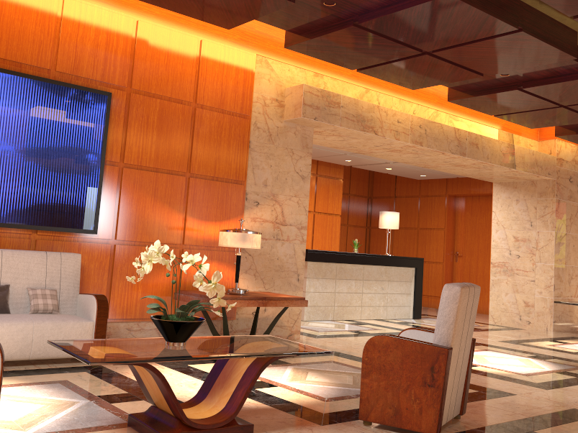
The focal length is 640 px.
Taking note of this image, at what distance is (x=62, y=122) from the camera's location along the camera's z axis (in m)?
6.16

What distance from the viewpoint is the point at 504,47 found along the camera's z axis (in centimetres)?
634

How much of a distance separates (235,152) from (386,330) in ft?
13.3

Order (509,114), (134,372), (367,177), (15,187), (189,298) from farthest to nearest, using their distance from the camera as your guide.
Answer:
(367,177), (509,114), (189,298), (15,187), (134,372)

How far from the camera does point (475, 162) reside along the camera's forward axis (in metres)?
10.3

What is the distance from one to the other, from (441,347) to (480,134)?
7487mm

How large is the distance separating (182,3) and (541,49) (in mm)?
3569

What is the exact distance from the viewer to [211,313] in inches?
288

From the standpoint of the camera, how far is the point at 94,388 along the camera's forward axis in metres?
4.75

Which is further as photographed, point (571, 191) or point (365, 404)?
point (571, 191)

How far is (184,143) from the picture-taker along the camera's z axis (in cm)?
708

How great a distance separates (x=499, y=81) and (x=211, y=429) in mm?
5938

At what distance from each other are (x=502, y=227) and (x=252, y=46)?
698 cm

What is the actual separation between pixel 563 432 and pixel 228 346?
2385mm

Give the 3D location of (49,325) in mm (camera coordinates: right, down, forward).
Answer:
(-2018, 914, 5433)

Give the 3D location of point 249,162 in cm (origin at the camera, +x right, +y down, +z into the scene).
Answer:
(-48, -66, 770)

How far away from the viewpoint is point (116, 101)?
6561mm

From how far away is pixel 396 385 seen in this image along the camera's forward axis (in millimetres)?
4124

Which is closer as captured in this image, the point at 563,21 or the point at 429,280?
the point at 563,21

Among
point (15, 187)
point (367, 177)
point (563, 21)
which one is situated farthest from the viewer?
point (367, 177)

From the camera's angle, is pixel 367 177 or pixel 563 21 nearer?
pixel 563 21

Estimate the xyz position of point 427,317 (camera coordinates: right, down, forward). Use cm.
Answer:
(272, 197, 1265)

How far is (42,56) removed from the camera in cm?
607
